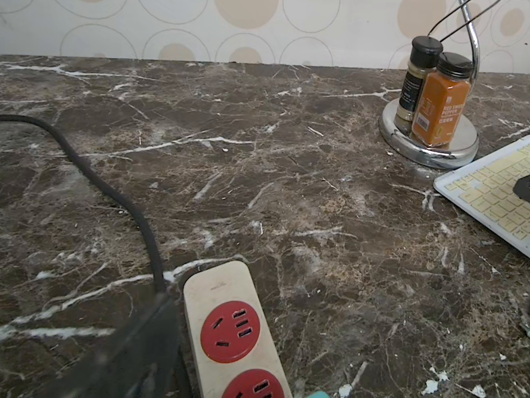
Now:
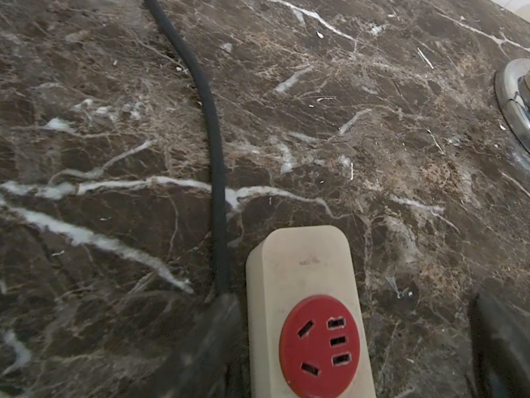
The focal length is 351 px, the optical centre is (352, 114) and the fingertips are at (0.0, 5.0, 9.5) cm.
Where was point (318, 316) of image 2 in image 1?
[226, 314]
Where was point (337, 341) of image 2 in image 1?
[241, 324]
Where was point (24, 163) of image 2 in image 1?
[25, 304]
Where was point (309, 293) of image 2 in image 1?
[219, 303]
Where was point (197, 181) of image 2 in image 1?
[143, 275]
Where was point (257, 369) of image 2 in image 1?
[195, 358]
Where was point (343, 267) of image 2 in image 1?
[243, 282]
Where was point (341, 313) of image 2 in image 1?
[243, 307]
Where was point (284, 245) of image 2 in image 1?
[198, 282]
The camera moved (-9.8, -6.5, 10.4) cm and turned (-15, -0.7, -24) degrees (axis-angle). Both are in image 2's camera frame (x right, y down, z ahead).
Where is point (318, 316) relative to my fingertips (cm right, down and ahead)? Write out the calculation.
Same point in image 1: (226, 314)
Lens distortion: small
Corrected for the turn = (226, 314) rotated by (15, 0.7, 24) degrees = (195, 149)
Shift in y = 149 - 316 = -167 px
Pixels from centre = 149 - 114 = 35 px
Depth = (focal length * move down - pixels from centre * move ahead) / shift = (351 * (-6.5) - 35 * 10.4) / (-167) = (-2281.5 - 364) / (-167) = -2645.5 / (-167) = 15.8 cm
Right of the camera: about -1.5 cm
Down from the camera: about 8.5 cm
From the fingertips = (right, down, depth) - fingertips = (-1.5, 8.5, 15.8) - (0.0, 5.0, 9.5) = (-1.5, 3.5, 6.3) cm
Between the fingers? no
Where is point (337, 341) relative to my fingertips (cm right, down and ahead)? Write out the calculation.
Same point in image 1: (241, 324)
Lens distortion: small
Corrected for the turn = (241, 324) rotated by (15, 0.7, 24) degrees = (205, 162)
Shift in y = 162 - 341 = -179 px
Pixels from centre = 162 - 114 = 48 px
Depth = (focal length * move down - pixels from centre * move ahead) / shift = (351 * (-6.5) - 48 * 10.4) / (-179) = (-2281.5 - 499.2) / (-179) = -2780.7 / (-179) = 15.5 cm
Right of the camera: about -0.6 cm
Down from the camera: about 9.4 cm
From the fingertips = (right, down, depth) - fingertips = (-0.6, 9.4, 15.5) - (0.0, 5.0, 9.5) = (-0.6, 4.4, 6.0) cm
Between the fingers? no
